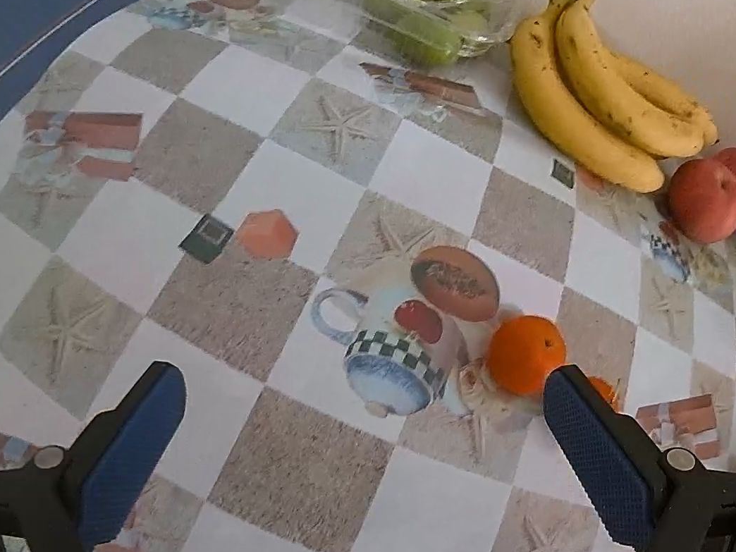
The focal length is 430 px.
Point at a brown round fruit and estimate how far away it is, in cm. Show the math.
Pixel: (449, 275)
Edges: (417, 256), (498, 308)
Apparent size = sqrt((498 - 417)**2 + (308 - 256)**2) = 96 px
Actual size ~ 5.4 cm
Depth = focal length * actual size / apparent size = 430 * 5.4 / 96 = 24.2 cm
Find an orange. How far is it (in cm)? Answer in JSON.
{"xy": [527, 347], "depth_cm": 19.0}
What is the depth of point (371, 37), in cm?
32.8
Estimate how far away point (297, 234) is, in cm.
22.7
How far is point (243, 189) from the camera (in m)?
0.232
